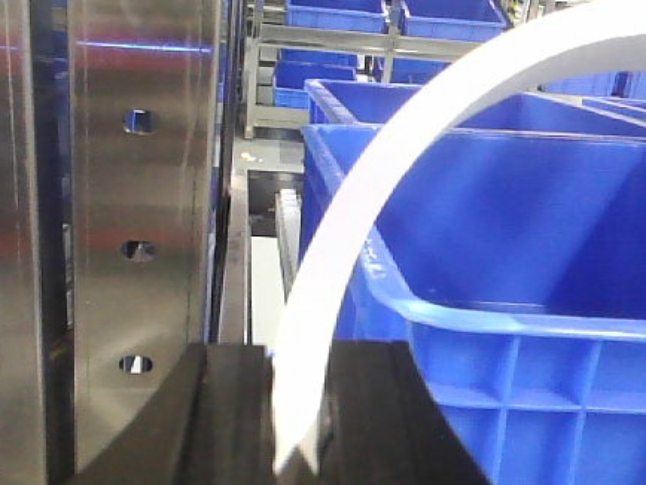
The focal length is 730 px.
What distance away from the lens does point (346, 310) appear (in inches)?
14.23

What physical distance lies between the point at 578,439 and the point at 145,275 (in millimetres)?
161

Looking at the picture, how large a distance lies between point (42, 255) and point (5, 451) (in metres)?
0.086

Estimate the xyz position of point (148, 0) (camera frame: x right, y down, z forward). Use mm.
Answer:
(-56, -77, 229)

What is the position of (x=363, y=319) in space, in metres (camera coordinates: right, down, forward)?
(0.016, 0.030, 0.299)

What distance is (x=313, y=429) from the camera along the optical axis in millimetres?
100

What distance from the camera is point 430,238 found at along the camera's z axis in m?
0.651

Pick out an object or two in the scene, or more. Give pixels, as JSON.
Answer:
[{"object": "large blue bin", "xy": [569, 313]}]

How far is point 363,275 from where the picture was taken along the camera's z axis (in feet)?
0.954

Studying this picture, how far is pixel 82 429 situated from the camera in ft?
0.976

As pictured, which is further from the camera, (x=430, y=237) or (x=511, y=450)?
(x=430, y=237)

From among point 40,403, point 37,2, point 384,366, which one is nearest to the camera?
point 384,366

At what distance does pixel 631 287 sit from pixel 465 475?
2.008ft

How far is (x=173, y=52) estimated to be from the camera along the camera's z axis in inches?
9.34

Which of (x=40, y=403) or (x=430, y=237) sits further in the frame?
(x=430, y=237)

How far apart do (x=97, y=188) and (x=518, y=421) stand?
0.165 metres

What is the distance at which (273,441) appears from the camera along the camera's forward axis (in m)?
0.092

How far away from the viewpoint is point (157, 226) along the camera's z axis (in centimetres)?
26.4
